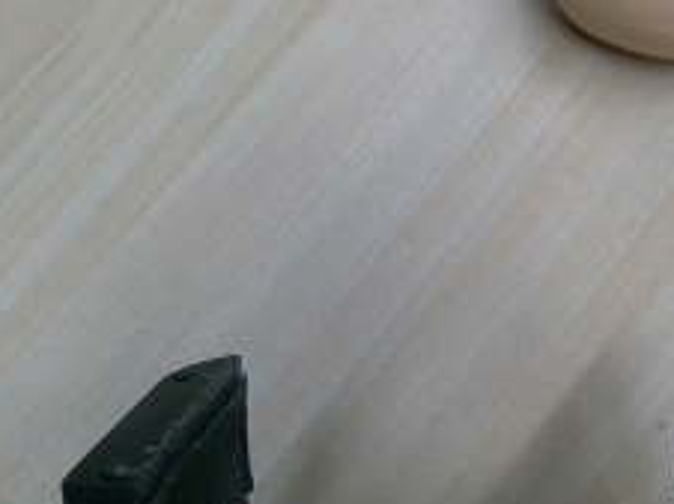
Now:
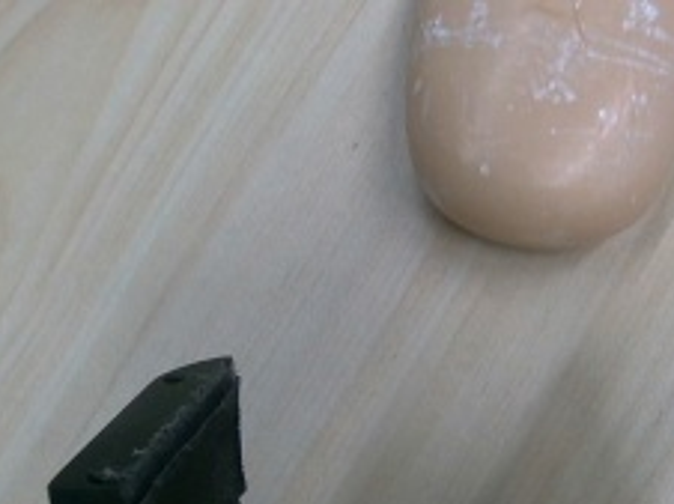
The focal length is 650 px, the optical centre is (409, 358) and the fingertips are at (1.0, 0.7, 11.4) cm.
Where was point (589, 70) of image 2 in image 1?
out of view
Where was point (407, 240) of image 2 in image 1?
[518, 46]
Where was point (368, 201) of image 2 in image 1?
[482, 6]
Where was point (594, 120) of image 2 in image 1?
out of view
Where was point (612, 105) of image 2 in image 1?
out of view
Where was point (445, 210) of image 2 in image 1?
[569, 12]
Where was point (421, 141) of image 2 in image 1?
out of view
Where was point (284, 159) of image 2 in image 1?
out of view
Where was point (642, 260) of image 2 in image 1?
out of view
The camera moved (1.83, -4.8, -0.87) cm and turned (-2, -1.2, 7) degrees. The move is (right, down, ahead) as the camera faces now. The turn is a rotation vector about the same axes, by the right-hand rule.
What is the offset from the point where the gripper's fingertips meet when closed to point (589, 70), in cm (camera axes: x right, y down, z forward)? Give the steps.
In image 1: out of view, so can't triangulate
Depth ≈ 11.9 cm
Right of the camera = (x − centre x) × depth ÷ focal length = (589 − 409) × 11.9 ÷ 650 = 3.3 cm
Down from the camera = (y − centre y) × depth ÷ focal length = (70 − 358) × 11.9 ÷ 650 = -5.3 cm
Offset = (right, down, depth) − fingertips = (3.3, -5.3, 11.9) − (1.0, 0.7, 11.4) = (2.3, -6.0, 0.5) cm
Is that point where the fingertips would close? no
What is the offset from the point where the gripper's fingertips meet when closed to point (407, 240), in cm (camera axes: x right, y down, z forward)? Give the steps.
In image 1: (518, 46)
Lens distortion: small
Without the rotation = (518, 46) rotated by (2, 1.2, -7) degrees = (493, 4)
Disparity in y = 4 − 240 = -236 px
Pixels from centre = 4 − 358 = -354 px
Depth = (focal length × move down − pixels from centre × move ahead) ÷ disparity = (650 × (-4.8) − (-354) × (-0.87)) ÷ (-236) = (-3120 − 307.98) ÷ (-236) = -3427.98 ÷ (-236) = 14.5 cm
Right of the camera = (x − centre x) × depth ÷ focal length = (407 − 409) × 14.5 ÷ 650 = 0.0 cm
Down from the camera = (y − centre y) × depth ÷ focal length = (240 − 358) × 14.5 ÷ 650 = -2.6 cm
Offset = (right, down, depth) − fingertips = (0.0, -2.6, 14.5) − (1.0, 0.7, 11.4) = (-1.0, -3.3, 3.1) cm
Is that point where the fingertips would close? no
